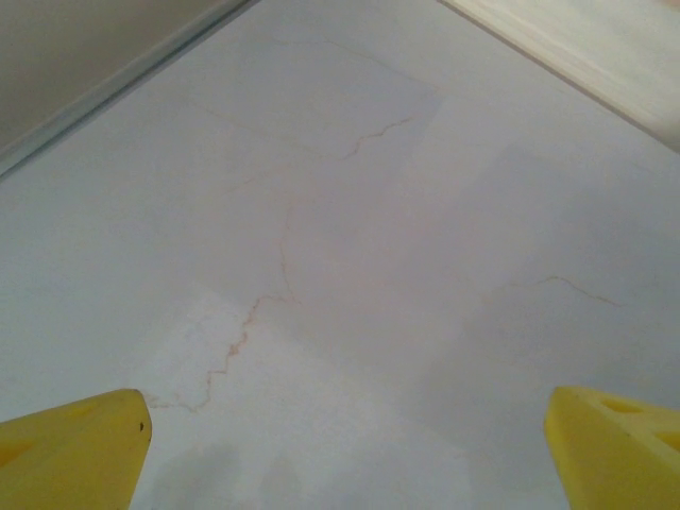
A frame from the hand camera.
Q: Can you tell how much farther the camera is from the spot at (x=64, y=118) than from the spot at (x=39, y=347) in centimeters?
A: 8.0
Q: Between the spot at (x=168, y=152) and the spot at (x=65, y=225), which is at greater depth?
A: spot at (x=168, y=152)
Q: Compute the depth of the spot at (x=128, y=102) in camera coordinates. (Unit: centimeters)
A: 34.6
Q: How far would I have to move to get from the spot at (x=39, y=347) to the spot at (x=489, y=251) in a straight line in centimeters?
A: 34.6
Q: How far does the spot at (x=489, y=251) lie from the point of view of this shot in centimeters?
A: 37.7
